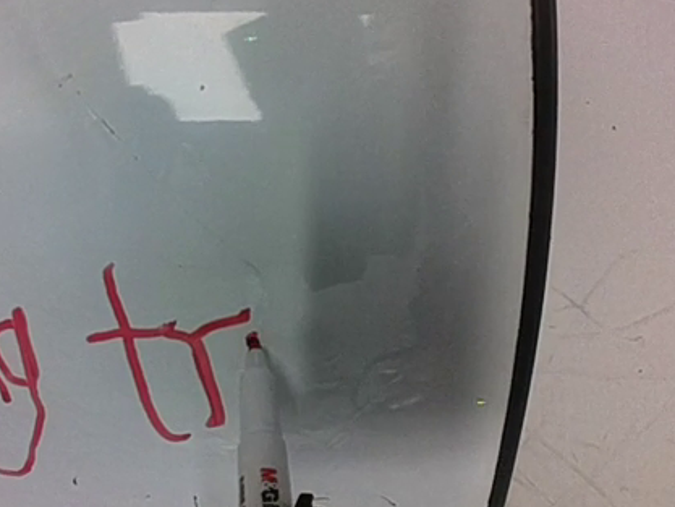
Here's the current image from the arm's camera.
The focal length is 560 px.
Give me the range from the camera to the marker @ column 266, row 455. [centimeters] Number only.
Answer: 10.2
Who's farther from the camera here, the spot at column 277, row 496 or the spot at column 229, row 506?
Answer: spot at column 229, row 506
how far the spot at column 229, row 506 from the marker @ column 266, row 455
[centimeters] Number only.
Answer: 8.0
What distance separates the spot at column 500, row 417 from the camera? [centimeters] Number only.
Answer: 15.4
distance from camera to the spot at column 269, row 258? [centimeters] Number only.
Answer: 13.0
